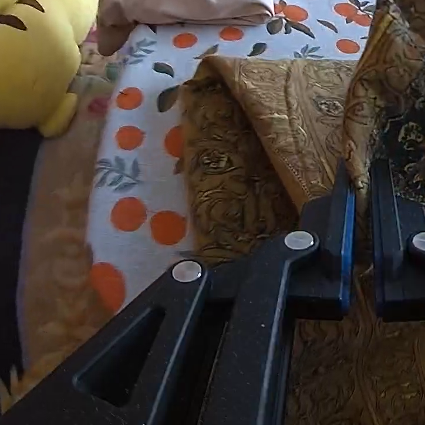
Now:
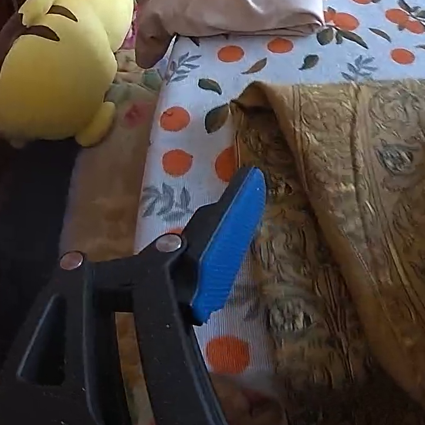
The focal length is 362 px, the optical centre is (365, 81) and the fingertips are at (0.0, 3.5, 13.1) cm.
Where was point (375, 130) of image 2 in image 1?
[309, 85]
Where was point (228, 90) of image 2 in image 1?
[180, 73]
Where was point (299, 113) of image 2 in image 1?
[238, 69]
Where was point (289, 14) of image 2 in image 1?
[241, 5]
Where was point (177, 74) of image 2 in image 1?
[134, 57]
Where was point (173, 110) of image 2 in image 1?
[128, 90]
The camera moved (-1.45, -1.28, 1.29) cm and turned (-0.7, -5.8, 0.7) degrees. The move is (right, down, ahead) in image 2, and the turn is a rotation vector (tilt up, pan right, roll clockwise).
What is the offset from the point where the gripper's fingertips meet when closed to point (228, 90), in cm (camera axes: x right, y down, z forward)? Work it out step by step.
In image 1: (180, 73)
Lens distortion: large, but it has little effect on this depth
With the camera's turn undone = (180, 73) rotated by (0.7, 5.8, -0.7) degrees = (224, 71)
Parallax in y = 71 − 90 = -19 px
Pixels from centre = 71 − 81 = -10 px
Depth = (focal length × move down − pixels from centre × move ahead) / parallax = (362 × (-1.28) − (-10) × 1.29) / (-19) = (-463.36 − (-12.9)) / (-19) = -450.46 / (-19) = 23.7 cm
Right of the camera ≈ -9.5 cm
Down from the camera ≈ 0.7 cm
From the fingertips = (right, down, depth) − fingertips = (-9.5, 0.7, 23.7) − (0.0, 3.5, 13.1) = (-9.5, -2.8, 10.6) cm
Would closing now pinch that exact spot? no
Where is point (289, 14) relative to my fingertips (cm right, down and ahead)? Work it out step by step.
In image 1: (241, 5)
Lens distortion: too large to triangulate
Depth by eye ≈ 27.1 cm
Right of the camera = (x − centre x) × depth / focal length = (289 − 365) × 27.1 / 362 = -5.7 cm
Down from the camera = (y − centre y) × depth / focal length = (14 − 81) × 27.1 / 362 = -5.0 cm
From the fingertips = (right, down, depth) − fingertips = (-5.7, -5.0, 27.1) − (0.0, 3.5, 13.1) = (-5.7, -8.5, 14.0) cm
Would closing now pinch that exact spot? no
